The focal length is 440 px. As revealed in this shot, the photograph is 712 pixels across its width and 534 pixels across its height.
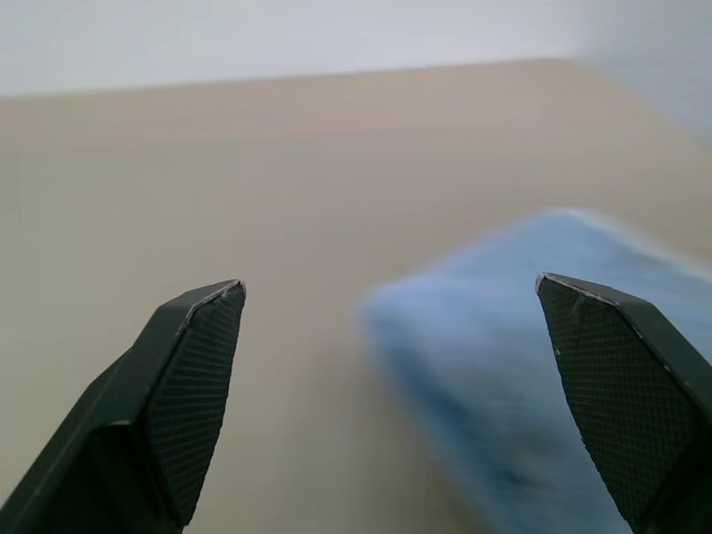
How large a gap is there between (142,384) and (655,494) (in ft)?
0.248

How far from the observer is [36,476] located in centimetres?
5.3

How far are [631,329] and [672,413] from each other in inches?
0.54

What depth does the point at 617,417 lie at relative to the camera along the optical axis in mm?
72

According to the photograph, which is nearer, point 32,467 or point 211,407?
point 32,467

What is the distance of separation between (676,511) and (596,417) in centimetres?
1.8

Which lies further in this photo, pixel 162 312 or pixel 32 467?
pixel 162 312

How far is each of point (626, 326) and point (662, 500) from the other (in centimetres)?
2.5

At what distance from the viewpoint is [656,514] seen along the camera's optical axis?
64mm

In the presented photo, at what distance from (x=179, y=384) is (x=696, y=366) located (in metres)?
0.077

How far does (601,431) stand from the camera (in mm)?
77

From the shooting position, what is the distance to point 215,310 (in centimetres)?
8.3

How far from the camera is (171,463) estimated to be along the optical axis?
0.211 feet

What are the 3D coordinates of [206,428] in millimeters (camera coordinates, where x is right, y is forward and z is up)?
(-26, 78, -29)

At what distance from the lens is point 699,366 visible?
0.207ft

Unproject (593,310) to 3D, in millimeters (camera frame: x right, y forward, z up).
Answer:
(44, 79, -8)

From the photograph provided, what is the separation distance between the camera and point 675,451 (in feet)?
0.198

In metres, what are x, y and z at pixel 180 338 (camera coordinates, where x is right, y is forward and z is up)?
(-0.027, 0.068, -0.011)

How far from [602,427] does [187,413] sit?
7.1 centimetres

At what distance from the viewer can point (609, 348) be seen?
0.075 metres
